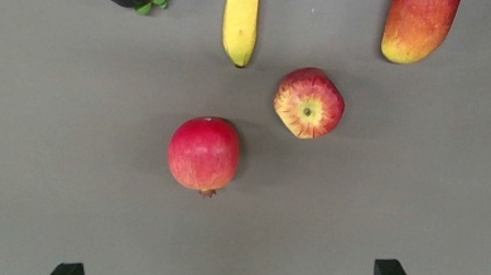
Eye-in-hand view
1. Suppose a gust pushed the plain red fruit at (205, 154) rightward in the camera's view. Would that bring it nearer to the apple at (308, 104) side to side?
(A) yes
(B) no
(A)
2. With x increasing rightward in the image, would sorting the list [the apple at (308, 104), the mango at (422, 3)] by descending x leave it unchanged?
(A) no
(B) yes
(A)
3. If the mango at (422, 3) tows the plain red fruit at (205, 154) behind it, which way is the pair heading in the image, right or left?
(A) right
(B) left
(A)
4. In a Cartesian frame with y pointing up over the image, would subtracting the y of the apple at (308, 104) from the y of the mango at (422, 3) give a negative or positive number?
(A) positive
(B) negative
(A)
